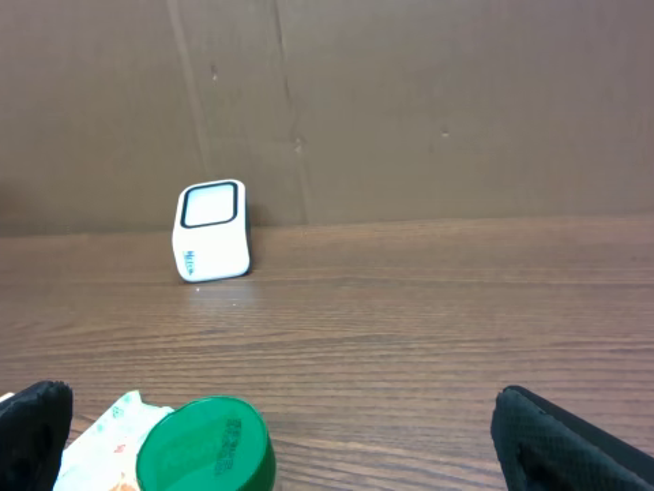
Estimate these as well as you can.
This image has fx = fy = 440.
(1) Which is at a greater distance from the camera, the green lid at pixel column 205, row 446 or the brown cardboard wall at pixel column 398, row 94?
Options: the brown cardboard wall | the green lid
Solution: the brown cardboard wall
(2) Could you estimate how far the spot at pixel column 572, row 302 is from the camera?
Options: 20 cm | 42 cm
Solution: 42 cm
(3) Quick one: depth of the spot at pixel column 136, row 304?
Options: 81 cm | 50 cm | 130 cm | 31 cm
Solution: 50 cm
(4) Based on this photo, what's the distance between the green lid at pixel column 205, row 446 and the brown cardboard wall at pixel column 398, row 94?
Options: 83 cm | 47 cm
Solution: 47 cm
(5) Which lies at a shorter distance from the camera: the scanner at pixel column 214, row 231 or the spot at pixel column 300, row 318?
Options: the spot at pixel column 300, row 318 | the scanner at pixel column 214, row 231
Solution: the spot at pixel column 300, row 318
